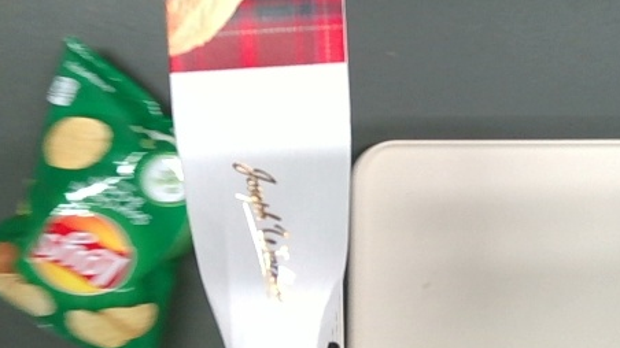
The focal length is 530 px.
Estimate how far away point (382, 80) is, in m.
0.421
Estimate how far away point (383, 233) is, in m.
0.440
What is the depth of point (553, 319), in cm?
46.7
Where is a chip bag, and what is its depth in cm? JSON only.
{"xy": [88, 251], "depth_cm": 34.2}
